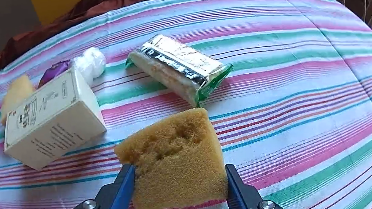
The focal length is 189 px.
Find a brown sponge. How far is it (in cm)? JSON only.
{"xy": [179, 155], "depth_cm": 11.0}
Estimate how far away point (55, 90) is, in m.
0.139
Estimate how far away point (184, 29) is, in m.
0.233
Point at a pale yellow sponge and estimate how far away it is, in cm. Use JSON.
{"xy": [18, 94], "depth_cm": 17.2}
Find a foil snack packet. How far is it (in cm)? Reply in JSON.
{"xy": [182, 66], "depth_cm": 17.2}
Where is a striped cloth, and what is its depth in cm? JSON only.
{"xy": [301, 94], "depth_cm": 16.1}
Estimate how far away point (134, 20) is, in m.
0.264
